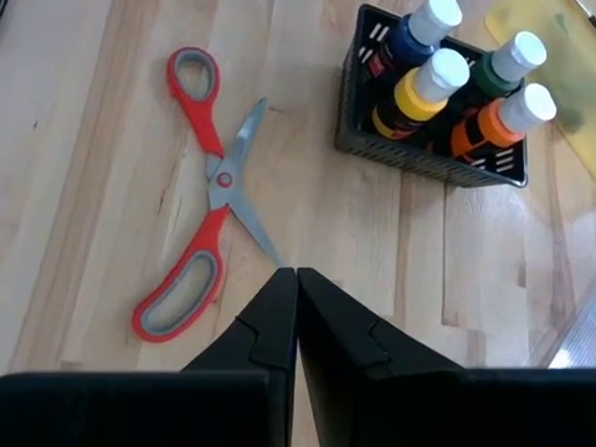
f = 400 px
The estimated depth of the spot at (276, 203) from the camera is 29.9cm.
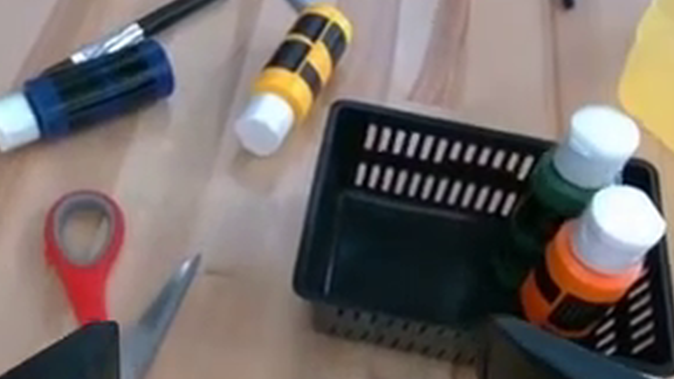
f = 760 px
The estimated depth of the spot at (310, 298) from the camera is 29.9cm.
